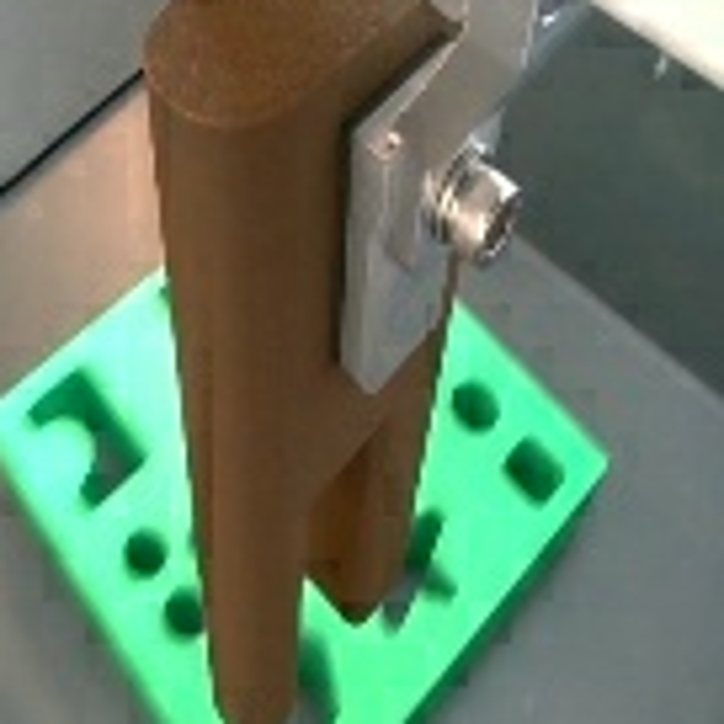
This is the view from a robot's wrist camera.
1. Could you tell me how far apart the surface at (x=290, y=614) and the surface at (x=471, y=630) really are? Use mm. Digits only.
217
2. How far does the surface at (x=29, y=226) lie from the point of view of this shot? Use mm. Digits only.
540
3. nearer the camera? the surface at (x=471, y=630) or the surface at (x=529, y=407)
surface at (x=471, y=630)
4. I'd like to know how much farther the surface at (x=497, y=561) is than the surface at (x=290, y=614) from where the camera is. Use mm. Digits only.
218
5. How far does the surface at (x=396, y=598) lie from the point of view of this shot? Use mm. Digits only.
434
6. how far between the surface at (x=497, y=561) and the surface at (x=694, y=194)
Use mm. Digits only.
211
